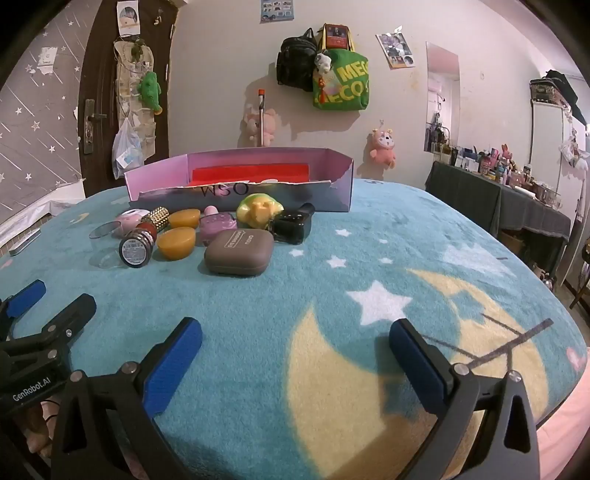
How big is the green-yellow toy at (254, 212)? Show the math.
Physical size ≈ 3.6 cm
Endpoints: (245, 224), (270, 196)
Apparent size = √((270 − 245)² + (224 − 196)²) = 38 px
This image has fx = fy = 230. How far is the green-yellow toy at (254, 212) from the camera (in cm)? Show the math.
Distance from the camera = focal length × physical size / apparent size = 230 × 3.6 / 38 = 21.8 cm
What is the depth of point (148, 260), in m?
0.168
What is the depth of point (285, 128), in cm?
122.8
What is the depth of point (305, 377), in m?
0.091
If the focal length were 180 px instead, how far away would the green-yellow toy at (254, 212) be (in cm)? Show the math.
Distance from the camera = focal length × physical size / apparent size = 180 × 3.6 / 38 = 17.1 cm
